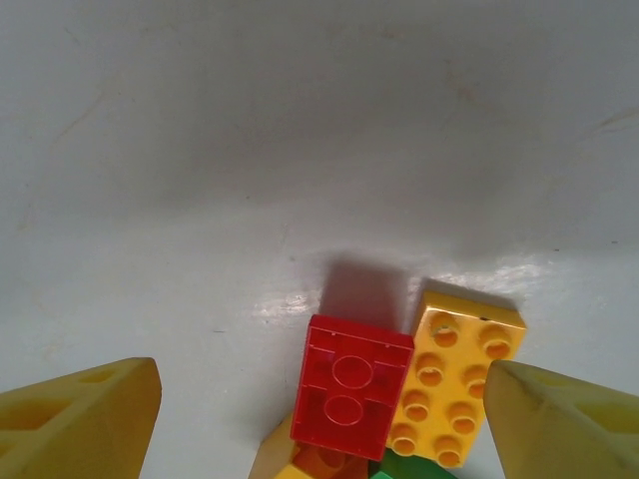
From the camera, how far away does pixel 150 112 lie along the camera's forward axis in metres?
0.125

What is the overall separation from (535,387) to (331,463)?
0.087 metres

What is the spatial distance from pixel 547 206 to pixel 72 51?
6.02 inches

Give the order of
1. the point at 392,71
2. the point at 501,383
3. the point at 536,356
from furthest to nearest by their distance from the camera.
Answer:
the point at 536,356
the point at 392,71
the point at 501,383

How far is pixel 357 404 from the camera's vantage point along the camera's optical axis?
0.125 metres

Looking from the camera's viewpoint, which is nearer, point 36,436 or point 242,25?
point 36,436

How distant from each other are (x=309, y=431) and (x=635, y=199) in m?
0.121

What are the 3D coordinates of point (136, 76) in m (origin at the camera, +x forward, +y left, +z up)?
(0.121, 0.056, 0.051)

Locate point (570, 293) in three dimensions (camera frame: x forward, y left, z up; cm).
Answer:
(12.3, -8.0, -1.7)

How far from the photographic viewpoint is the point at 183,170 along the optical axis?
13.0 centimetres

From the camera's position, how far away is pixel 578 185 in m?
0.111

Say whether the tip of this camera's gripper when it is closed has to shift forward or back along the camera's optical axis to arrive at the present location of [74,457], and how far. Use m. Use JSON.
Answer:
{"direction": "back", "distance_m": 0.030}

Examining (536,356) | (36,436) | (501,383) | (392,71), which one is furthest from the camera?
(536,356)

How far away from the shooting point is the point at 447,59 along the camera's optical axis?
10.6cm

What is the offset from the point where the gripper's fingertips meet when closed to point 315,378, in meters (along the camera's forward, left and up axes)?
(0.031, 0.002, -0.011)

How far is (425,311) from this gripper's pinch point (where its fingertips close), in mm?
45

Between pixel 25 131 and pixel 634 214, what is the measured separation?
0.196 metres

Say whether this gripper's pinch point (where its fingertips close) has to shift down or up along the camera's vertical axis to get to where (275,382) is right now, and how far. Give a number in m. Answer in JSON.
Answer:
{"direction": "down", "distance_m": 0.023}

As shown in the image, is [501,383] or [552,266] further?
[552,266]

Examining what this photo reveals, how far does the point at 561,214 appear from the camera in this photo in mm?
115

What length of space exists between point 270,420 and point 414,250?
95mm

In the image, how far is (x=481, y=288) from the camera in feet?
0.416

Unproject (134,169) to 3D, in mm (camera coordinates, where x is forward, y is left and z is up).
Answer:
(133, 62, 24)

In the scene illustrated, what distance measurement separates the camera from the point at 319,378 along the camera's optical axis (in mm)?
124

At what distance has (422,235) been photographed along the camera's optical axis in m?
0.124

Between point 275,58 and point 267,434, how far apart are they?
0.145 m

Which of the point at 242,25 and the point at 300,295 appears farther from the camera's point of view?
the point at 300,295
